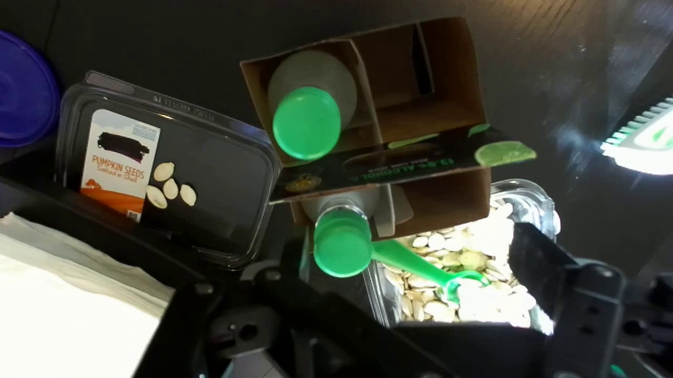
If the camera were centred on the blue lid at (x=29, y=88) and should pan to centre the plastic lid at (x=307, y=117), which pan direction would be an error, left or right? left
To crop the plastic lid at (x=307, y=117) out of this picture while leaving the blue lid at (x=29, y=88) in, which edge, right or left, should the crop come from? right
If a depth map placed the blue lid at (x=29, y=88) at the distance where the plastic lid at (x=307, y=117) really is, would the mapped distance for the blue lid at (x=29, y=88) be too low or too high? too low
